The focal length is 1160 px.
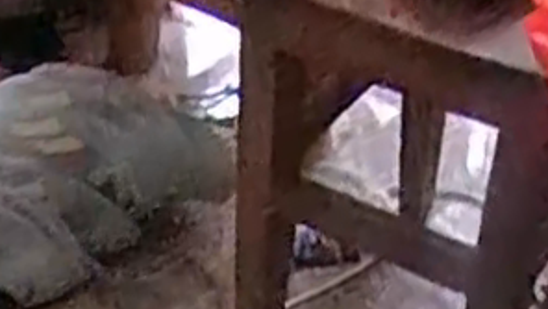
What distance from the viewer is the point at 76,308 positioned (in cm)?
104.7

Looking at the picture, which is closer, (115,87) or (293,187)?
(293,187)

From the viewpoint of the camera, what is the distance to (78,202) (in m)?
1.068

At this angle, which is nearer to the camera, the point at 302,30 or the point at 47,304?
the point at 302,30

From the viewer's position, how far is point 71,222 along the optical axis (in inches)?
41.86

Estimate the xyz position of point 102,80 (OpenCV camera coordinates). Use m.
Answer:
(-0.168, -0.073, 1.133)

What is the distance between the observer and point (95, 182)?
108.9 cm

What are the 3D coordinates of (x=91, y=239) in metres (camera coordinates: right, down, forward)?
(-0.169, 0.079, 1.073)

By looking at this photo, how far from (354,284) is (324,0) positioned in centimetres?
45.4

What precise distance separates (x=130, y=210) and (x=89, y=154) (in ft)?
0.215

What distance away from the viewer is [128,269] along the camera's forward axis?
3.557 feet

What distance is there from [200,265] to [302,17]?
0.409 metres

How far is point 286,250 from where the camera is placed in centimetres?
92.0

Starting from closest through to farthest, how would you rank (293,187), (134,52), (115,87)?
(293,187), (115,87), (134,52)

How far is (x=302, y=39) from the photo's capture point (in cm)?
79.0

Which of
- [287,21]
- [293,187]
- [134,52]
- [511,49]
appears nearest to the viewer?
[511,49]

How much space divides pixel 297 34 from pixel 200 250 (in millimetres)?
386

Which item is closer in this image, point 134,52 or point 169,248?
point 169,248

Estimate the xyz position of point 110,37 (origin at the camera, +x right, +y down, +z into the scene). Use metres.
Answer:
(-0.200, -0.143, 1.407)

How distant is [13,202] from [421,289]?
0.388m

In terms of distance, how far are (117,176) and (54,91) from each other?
0.102 m

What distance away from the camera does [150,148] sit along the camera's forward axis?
1116mm

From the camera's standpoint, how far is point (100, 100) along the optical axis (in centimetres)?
111.3
